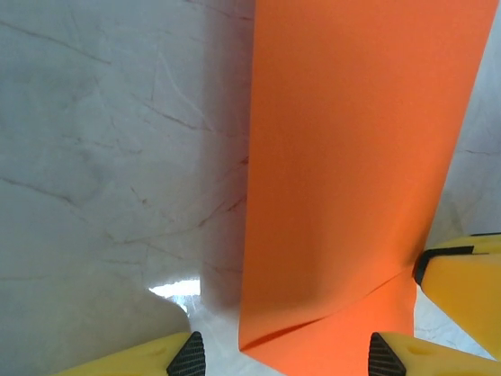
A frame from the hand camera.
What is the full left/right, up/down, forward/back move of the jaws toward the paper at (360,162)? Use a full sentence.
The move that takes the tool tip to the paper at (360,162), in its own frame, is 23 millimeters to the right, 39 millimeters up and 38 millimeters forward.
